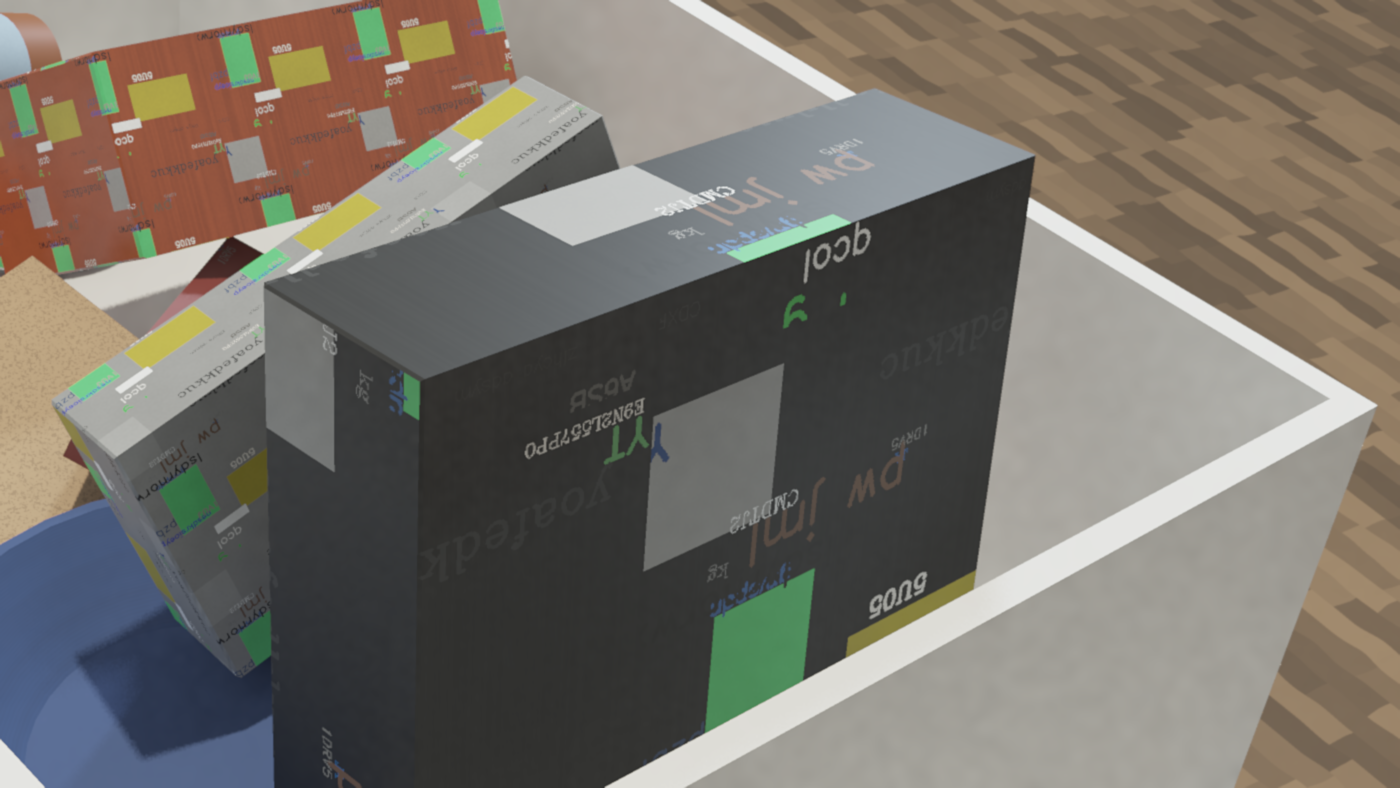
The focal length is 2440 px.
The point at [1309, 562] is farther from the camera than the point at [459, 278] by 17 centimetres.
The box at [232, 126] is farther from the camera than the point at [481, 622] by 23 centimetres.
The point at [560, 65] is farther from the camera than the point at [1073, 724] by 25 centimetres.
